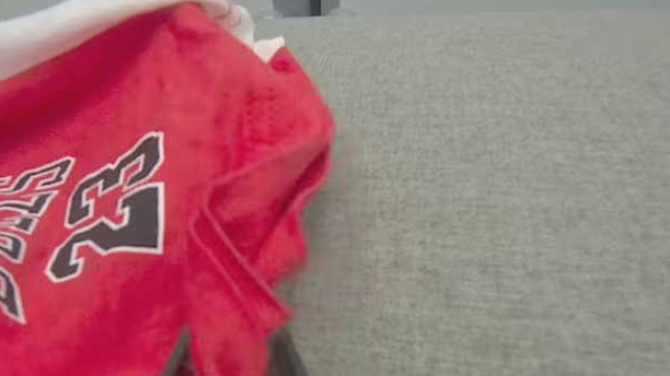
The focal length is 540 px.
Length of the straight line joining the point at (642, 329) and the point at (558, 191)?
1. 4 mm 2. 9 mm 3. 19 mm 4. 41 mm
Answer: 4.
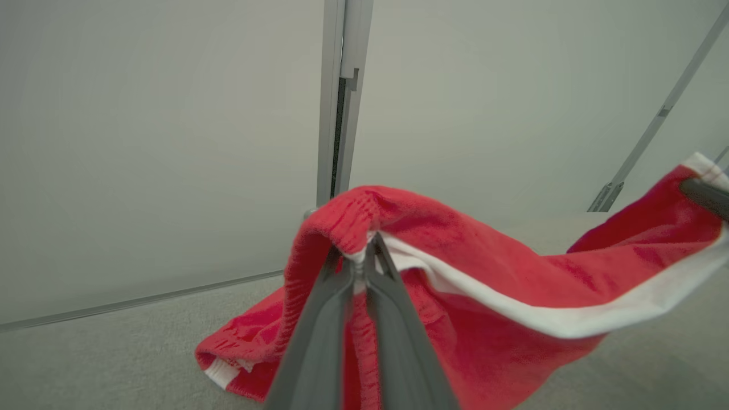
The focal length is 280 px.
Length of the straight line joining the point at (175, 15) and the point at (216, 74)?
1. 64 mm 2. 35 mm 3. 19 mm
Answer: 1.
